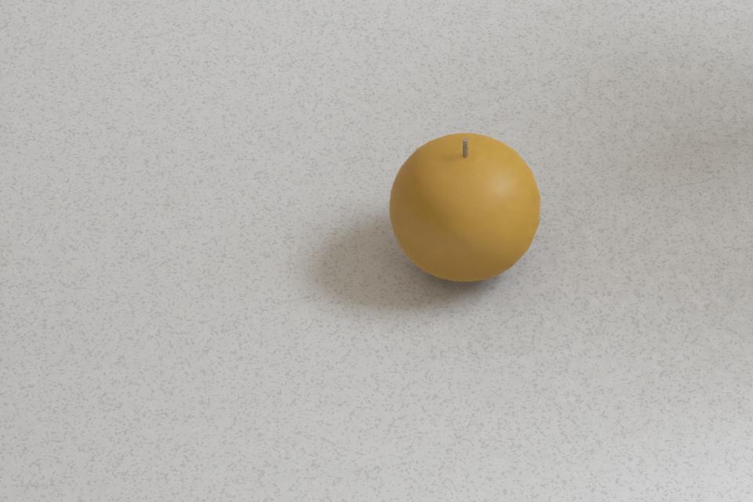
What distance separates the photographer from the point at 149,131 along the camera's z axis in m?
1.37

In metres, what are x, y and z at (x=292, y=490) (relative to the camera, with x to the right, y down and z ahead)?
(-0.036, 0.104, 1.201)

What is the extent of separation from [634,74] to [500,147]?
152mm

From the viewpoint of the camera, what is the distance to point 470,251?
1.25m

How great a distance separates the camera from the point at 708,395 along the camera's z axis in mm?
1237

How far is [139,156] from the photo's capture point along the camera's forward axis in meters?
1.35

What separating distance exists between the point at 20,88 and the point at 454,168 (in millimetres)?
260

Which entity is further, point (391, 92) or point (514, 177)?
point (391, 92)

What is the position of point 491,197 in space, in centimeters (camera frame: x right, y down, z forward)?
(5.2, -2.4, 124.7)

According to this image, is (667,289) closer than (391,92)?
Yes

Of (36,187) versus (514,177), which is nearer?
(514,177)

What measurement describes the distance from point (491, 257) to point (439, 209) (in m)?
0.03

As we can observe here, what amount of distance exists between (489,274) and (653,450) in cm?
11.6

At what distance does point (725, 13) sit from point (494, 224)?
9.60 inches

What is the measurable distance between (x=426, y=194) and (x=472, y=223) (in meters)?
0.03

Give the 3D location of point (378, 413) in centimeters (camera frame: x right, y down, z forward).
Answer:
(0.1, 7.2, 123.2)

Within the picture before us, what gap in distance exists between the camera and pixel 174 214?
4.347 feet

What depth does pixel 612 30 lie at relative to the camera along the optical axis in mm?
1416

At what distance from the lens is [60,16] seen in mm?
1432

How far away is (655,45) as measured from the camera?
140.8 cm

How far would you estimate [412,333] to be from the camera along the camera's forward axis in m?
1.27
